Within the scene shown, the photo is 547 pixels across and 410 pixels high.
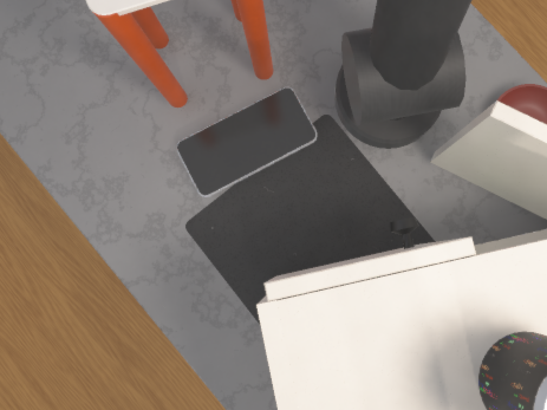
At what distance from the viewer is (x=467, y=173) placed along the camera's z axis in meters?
0.627

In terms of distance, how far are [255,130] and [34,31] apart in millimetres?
297

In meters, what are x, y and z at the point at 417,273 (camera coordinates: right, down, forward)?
(0.111, 0.053, 0.434)

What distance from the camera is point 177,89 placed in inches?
25.00

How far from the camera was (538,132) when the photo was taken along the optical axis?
44.0 cm

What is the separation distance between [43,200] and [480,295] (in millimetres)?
1102

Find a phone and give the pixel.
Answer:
(246, 142)

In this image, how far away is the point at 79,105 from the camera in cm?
69.1

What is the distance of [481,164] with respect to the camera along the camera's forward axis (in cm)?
57.4

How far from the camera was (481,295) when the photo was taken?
43.0 cm

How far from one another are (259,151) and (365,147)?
126 mm

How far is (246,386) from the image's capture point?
2.129ft

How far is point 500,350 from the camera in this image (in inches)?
15.85

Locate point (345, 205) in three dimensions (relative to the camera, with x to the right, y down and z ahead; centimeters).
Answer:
(8.5, 0.0, 66.2)
